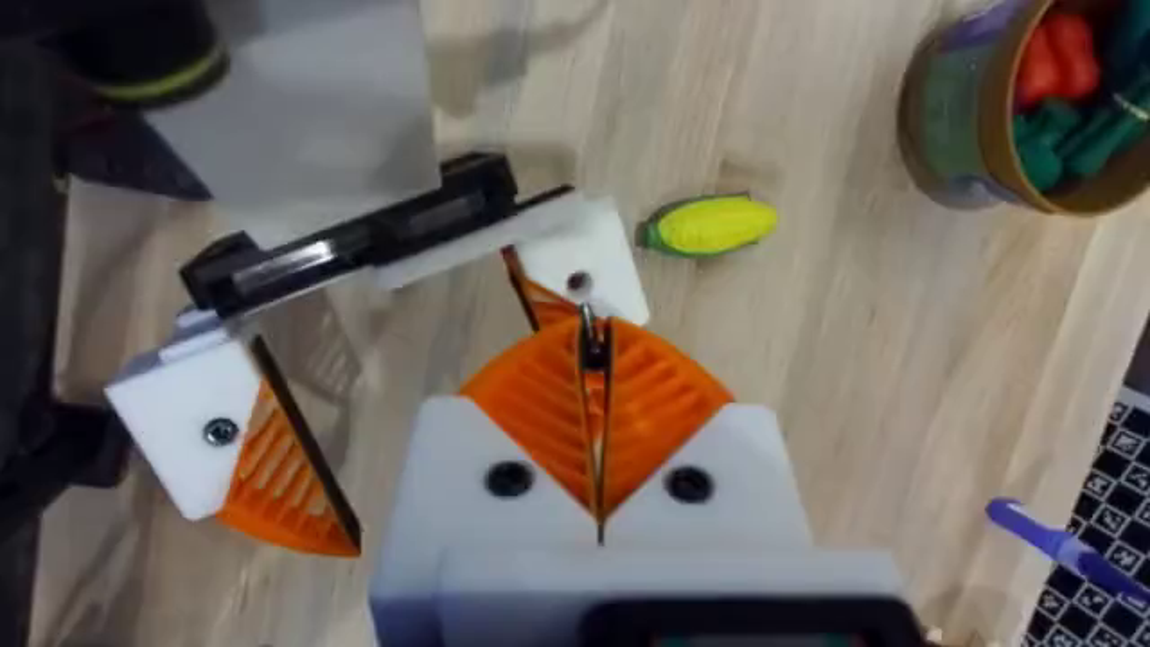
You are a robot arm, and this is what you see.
What is the real-world size of the vegetable at column 708, row 227 at its longest? Taking its longest dimension, the vegetable at column 708, row 227 measures about 3.5 inches.
Set the gripper width for the vegetable at column 708, row 227: how wide is it? The estimated width of the vegetable at column 708, row 227 is 1.5 inches.
Give me the depth of the vegetable at column 708, row 227. The camera is separated from the vegetable at column 708, row 227 by 16.0 inches.
How far does the camera sit from the bucket at column 973, row 124? The camera sees the bucket at column 973, row 124 at a depth of 15.5 inches.
The thin dark pin at column 588, row 333 — depth? The thin dark pin at column 588, row 333 sits 7.5 inches from the camera.
